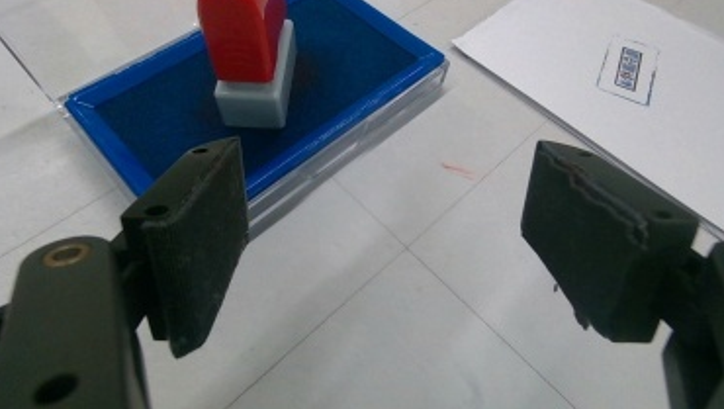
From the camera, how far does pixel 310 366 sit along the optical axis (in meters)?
0.133

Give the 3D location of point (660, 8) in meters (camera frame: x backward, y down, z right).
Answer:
(-0.233, -0.107, 0.164)

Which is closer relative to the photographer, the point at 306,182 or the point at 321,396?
the point at 321,396

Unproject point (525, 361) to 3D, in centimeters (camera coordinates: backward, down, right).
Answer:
(-13.7, 5.1, 5.3)

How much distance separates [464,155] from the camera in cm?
17.7

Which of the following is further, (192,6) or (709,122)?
(192,6)

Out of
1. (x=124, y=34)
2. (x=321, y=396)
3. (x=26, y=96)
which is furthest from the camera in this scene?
(x=124, y=34)

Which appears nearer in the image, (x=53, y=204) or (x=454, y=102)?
(x=53, y=204)

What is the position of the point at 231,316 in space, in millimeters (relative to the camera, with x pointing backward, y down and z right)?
(-139, 37, -43)

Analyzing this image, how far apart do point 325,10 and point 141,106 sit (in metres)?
0.093

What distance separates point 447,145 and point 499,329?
0.253 feet

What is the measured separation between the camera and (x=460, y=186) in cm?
17.0

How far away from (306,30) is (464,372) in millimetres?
154

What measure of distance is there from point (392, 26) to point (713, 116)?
150mm

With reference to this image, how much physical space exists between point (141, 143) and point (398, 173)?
0.320ft

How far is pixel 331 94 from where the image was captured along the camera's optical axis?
171 mm

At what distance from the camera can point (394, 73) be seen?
0.179 meters

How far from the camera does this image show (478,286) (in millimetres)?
149

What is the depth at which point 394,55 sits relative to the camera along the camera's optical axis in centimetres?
18.5

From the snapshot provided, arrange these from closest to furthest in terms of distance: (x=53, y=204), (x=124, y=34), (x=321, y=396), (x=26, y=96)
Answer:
1. (x=321, y=396)
2. (x=53, y=204)
3. (x=26, y=96)
4. (x=124, y=34)

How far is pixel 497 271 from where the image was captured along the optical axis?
153 mm

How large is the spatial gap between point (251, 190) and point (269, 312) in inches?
1.64

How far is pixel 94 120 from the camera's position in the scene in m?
0.159
